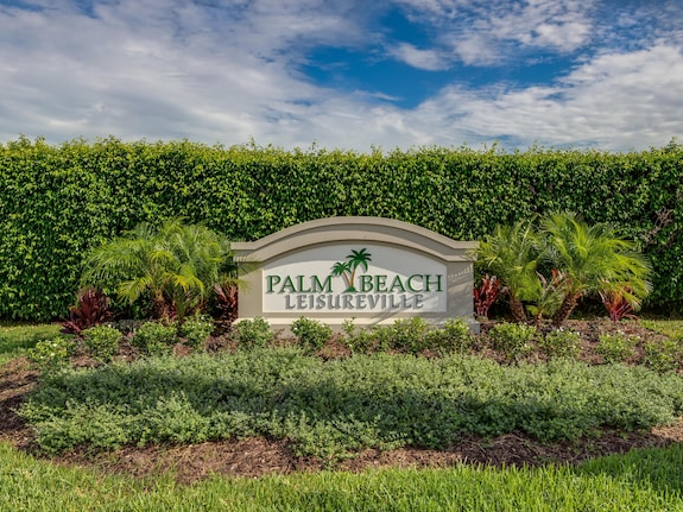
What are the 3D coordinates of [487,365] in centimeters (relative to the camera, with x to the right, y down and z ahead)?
(138, 103, 534)

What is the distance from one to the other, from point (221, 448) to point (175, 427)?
38cm

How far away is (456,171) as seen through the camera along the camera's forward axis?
9089mm

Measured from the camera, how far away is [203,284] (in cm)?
727

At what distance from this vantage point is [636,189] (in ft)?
29.9

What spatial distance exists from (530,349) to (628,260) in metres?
1.98

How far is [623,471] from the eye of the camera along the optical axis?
131 inches

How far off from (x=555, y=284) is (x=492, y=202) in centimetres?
231

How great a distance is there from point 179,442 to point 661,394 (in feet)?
12.7

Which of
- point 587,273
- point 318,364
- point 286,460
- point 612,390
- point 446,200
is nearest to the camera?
point 286,460

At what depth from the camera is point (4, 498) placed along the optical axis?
10.9ft

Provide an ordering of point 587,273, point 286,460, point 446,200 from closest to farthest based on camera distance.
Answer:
point 286,460 → point 587,273 → point 446,200

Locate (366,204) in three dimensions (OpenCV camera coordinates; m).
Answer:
(0.40, -0.82, 9.10)

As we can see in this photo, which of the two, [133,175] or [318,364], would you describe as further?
[133,175]

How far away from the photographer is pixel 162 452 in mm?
3959

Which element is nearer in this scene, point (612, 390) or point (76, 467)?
point (76, 467)

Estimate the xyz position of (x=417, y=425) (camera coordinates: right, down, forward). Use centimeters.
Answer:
(53, 119, 398)

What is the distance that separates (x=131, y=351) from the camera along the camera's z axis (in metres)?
6.37

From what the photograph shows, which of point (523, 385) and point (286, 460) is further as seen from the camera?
point (523, 385)

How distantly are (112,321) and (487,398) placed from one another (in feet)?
20.3

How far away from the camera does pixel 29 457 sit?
13.1 ft

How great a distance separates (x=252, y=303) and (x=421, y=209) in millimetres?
3308

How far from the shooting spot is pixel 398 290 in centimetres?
726
